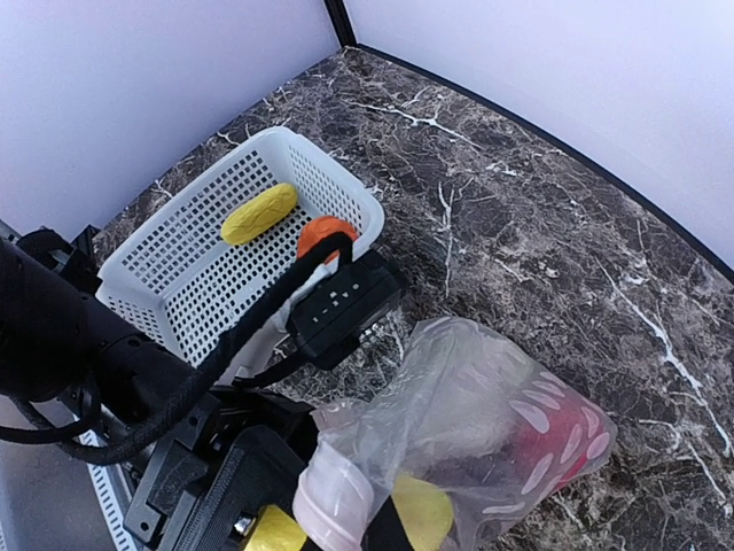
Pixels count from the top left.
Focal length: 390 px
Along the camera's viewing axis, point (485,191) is 19.2in out.
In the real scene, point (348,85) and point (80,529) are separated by 34.7in, point to point.
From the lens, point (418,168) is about 21.2in away.
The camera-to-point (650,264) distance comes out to 14.8in.
